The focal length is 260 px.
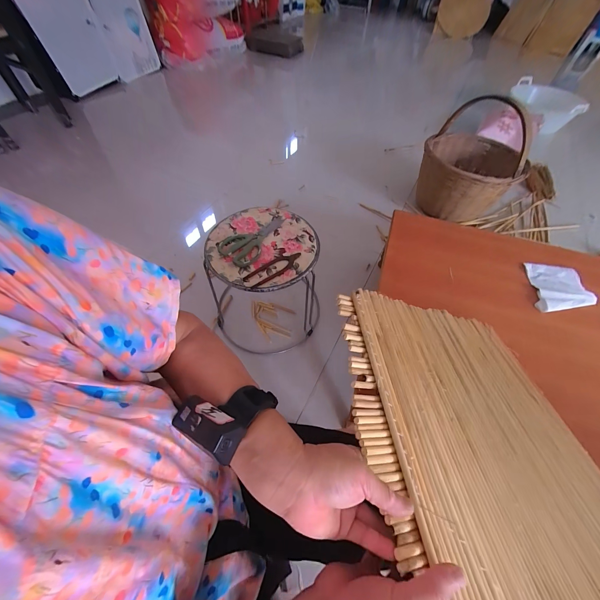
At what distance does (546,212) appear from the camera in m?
1.321

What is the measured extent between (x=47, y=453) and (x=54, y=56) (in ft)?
9.004

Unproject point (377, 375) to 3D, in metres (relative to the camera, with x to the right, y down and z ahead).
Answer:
(0.098, 0.094, 0.328)

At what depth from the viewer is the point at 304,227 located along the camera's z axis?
71.2 centimetres

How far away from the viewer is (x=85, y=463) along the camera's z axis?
6.51 inches

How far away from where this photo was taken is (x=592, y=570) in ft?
1.003

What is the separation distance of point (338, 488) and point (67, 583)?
0.175m

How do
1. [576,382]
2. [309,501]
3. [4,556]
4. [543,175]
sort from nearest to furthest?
1. [4,556]
2. [309,501]
3. [576,382]
4. [543,175]

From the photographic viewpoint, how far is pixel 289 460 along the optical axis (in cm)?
23.0

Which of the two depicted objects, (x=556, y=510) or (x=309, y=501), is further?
(x=556, y=510)

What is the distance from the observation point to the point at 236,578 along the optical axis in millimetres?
282

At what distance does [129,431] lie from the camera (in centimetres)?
19.9

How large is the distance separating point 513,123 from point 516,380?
68.60 inches

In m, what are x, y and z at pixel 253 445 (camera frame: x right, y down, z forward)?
(-0.044, 0.136, 0.244)

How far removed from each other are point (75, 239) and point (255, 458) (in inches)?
9.25

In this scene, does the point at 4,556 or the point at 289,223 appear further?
the point at 289,223

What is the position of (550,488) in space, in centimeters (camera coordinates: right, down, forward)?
(34.3, 25.9, 35.9)

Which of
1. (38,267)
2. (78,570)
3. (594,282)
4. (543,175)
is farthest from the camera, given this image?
(543,175)

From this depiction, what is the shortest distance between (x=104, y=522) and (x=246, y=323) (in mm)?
860

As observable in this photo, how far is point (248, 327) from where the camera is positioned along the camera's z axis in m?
1.037

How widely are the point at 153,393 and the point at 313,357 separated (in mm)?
599

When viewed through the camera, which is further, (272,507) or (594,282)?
(594,282)

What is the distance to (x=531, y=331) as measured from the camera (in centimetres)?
64.0
